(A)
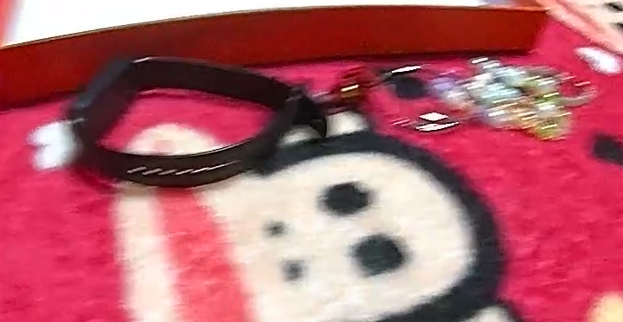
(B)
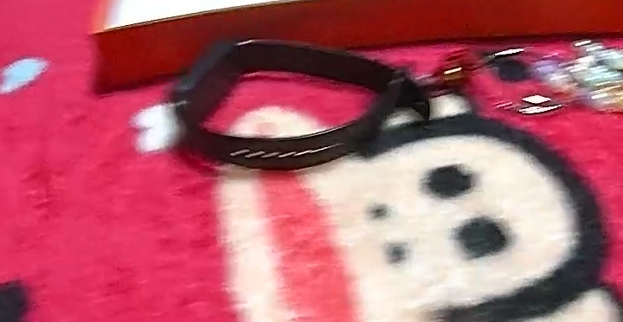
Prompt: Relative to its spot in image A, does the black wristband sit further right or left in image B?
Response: Right

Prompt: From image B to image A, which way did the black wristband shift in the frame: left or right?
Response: Left

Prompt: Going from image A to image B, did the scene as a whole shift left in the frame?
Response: No

